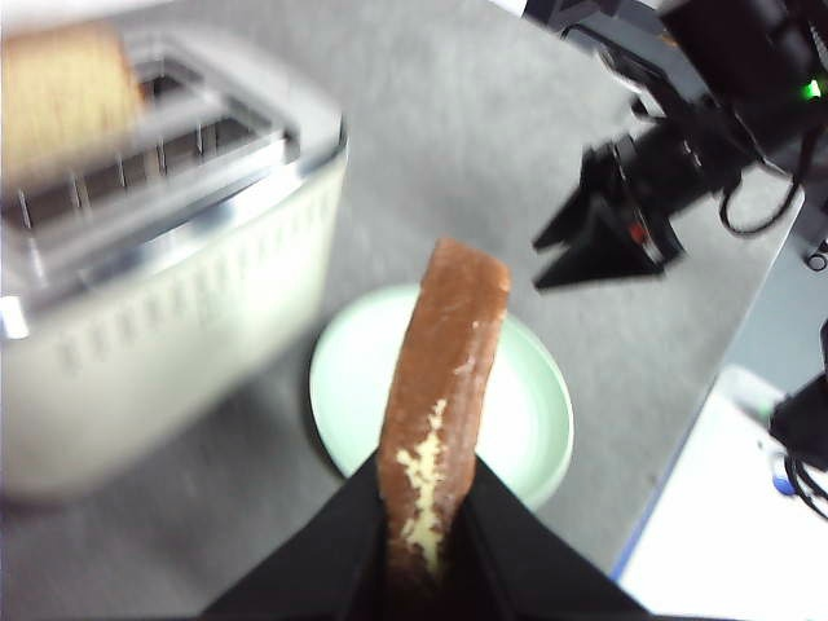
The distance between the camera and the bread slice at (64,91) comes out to 28.5 centimeters.
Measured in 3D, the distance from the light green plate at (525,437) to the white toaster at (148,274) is 30.6 centimeters.
